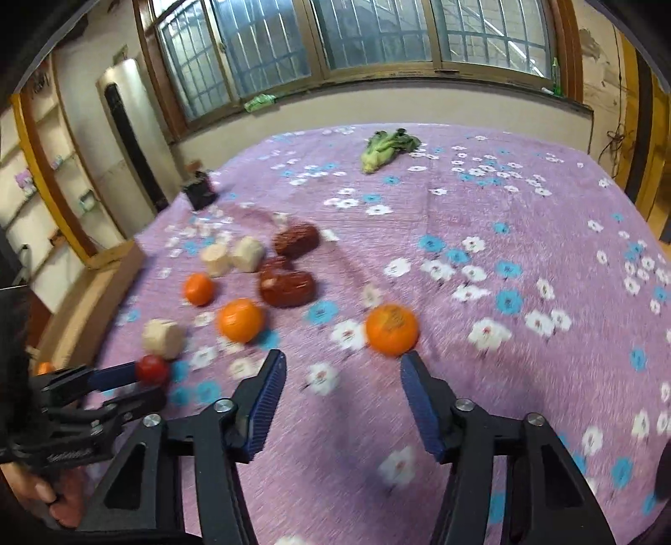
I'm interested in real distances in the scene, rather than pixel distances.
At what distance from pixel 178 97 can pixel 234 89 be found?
0.676 meters

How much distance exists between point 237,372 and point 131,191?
2.294 meters

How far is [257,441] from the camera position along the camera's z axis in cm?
7.1

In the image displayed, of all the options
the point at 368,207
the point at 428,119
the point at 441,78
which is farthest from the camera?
the point at 428,119

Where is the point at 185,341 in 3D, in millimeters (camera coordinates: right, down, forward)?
(-142, 47, 200)

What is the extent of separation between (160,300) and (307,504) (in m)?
0.265

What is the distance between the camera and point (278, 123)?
48.59 inches

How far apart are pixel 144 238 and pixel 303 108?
1.155 meters

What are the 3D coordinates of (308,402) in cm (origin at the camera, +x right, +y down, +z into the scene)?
(-2.0, 7.0, 14.7)

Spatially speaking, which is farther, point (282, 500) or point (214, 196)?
point (214, 196)

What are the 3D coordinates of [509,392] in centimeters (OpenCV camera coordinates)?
(9.6, 5.9, 11.7)

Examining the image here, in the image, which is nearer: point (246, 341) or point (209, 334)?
point (246, 341)

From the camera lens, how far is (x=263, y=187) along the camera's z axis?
0.395 metres

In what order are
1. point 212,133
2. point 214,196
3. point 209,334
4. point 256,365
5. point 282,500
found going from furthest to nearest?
point 212,133, point 214,196, point 209,334, point 256,365, point 282,500

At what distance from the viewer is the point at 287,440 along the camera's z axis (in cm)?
13.2

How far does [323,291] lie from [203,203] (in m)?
0.337

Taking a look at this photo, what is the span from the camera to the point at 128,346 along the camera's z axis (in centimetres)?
21.1

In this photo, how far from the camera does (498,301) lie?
0.532 ft

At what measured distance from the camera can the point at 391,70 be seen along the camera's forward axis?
92.7cm

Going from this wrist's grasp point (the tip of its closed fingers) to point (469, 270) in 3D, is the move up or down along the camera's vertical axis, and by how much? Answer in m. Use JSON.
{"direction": "up", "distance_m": 0.052}

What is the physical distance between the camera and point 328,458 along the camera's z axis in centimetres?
12.2

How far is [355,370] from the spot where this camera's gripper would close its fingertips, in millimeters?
32

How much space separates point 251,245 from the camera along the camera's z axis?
237 mm

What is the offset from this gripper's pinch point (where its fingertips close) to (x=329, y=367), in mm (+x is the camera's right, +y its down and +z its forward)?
(-9, 14, 32)

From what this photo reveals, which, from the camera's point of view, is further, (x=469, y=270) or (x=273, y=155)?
(x=273, y=155)

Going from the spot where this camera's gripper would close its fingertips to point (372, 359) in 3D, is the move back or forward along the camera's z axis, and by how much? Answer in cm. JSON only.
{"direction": "forward", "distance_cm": 3.1}

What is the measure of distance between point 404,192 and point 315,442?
0.274m
